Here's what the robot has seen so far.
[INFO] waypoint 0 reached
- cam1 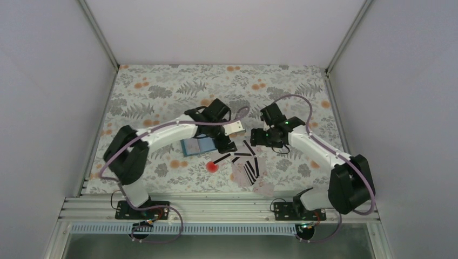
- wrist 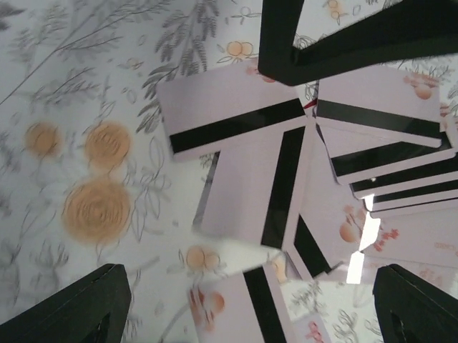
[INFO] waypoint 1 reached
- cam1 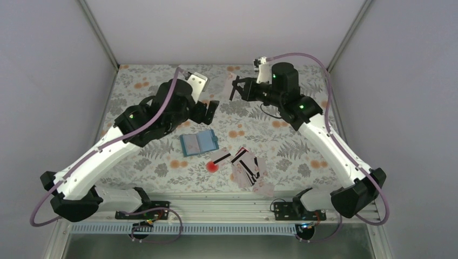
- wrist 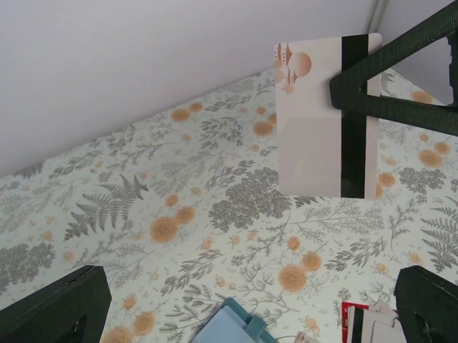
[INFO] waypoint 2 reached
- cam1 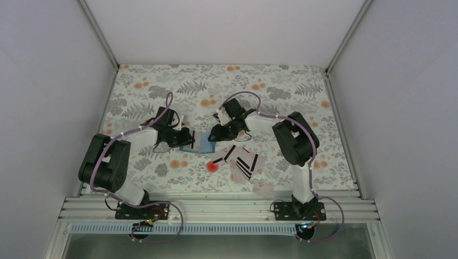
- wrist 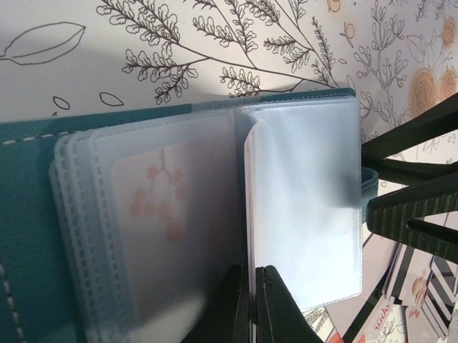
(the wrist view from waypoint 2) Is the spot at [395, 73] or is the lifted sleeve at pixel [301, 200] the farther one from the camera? spot at [395, 73]
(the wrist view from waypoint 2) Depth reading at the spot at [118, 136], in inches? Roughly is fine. 4
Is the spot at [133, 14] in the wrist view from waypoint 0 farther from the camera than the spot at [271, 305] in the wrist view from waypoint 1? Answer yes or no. No
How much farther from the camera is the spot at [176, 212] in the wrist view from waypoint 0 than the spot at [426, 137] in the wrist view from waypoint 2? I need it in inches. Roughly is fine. 2
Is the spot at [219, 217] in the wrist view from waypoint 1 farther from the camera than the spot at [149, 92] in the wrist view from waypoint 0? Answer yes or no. Yes
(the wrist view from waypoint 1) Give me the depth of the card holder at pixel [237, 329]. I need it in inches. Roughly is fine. 16
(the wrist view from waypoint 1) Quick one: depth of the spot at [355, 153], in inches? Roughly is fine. 6
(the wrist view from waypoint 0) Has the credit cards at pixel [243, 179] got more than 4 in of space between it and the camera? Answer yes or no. Yes
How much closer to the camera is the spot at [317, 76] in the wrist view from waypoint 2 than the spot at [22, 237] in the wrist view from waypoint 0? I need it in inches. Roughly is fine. 2
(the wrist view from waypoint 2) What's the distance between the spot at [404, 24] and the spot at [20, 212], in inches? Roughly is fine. 8
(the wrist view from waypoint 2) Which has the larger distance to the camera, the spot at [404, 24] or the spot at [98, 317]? spot at [404, 24]
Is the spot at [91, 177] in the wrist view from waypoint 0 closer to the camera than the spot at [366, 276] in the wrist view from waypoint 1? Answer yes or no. Yes
